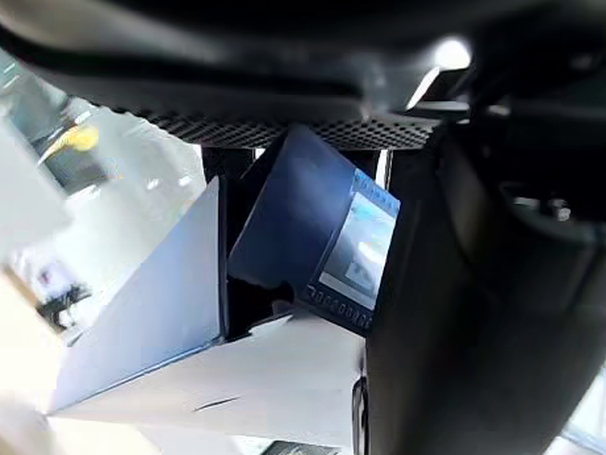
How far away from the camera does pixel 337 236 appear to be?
0.288ft

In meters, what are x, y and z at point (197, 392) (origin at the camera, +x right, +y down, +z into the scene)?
(-0.038, 0.060, 0.141)

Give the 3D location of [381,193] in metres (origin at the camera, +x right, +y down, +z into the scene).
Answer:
(0.019, -0.008, 0.092)

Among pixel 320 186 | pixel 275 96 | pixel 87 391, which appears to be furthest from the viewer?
pixel 87 391

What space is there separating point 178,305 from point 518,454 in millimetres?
95

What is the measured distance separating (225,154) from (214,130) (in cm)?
3.9

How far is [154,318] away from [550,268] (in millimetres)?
126

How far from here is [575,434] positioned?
134mm

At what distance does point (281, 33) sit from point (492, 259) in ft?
0.128

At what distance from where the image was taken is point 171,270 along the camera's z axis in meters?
0.130

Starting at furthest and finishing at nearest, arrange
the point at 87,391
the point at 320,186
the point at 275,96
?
the point at 87,391 > the point at 320,186 > the point at 275,96

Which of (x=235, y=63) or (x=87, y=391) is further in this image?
(x=87, y=391)

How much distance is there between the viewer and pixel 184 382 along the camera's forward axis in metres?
0.131

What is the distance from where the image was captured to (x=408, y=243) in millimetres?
59

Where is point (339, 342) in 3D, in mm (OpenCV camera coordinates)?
(9, 27, 91)

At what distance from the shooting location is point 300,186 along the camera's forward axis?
8.6cm

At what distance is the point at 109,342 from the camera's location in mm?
179

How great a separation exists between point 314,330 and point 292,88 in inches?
2.00

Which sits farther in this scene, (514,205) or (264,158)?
(264,158)

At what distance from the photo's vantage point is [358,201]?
90mm

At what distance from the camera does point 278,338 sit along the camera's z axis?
0.091 meters

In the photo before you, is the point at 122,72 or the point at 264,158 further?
the point at 264,158
